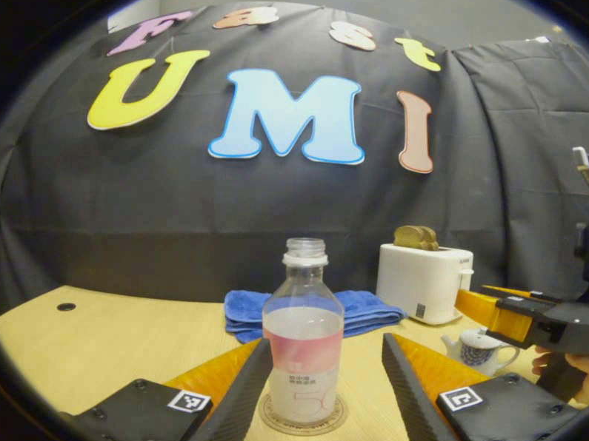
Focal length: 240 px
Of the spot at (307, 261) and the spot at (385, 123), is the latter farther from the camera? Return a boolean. true
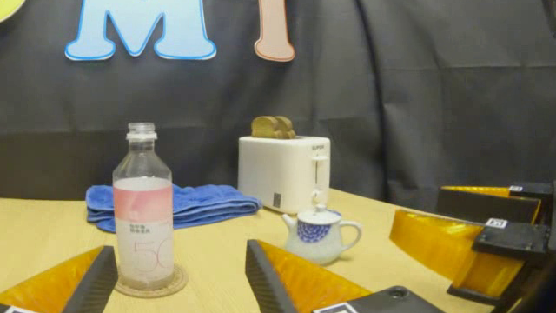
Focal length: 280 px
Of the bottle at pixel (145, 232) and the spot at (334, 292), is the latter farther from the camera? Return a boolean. false
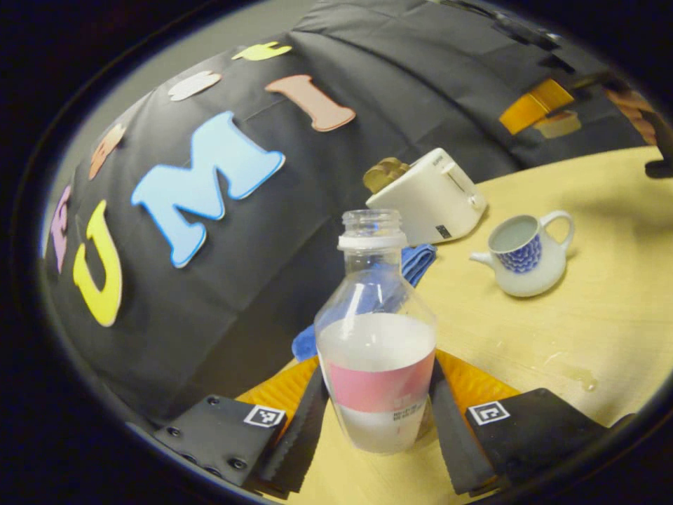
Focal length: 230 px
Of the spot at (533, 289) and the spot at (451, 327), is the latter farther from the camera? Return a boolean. true
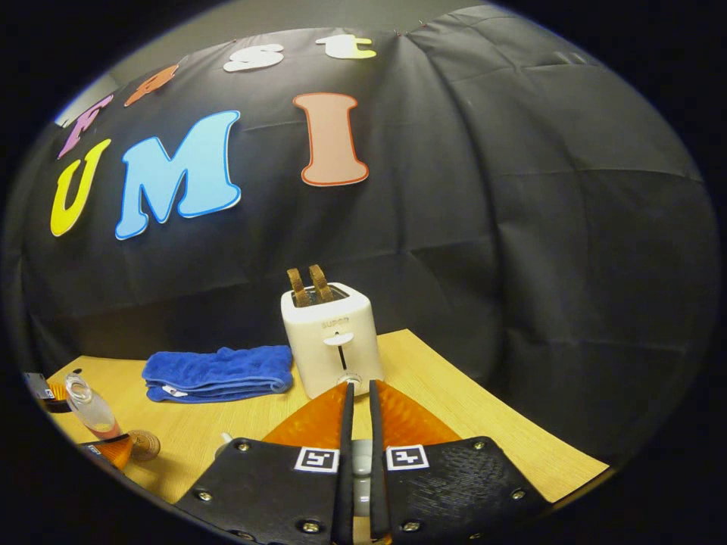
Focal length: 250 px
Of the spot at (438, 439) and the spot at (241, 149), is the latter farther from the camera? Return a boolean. true
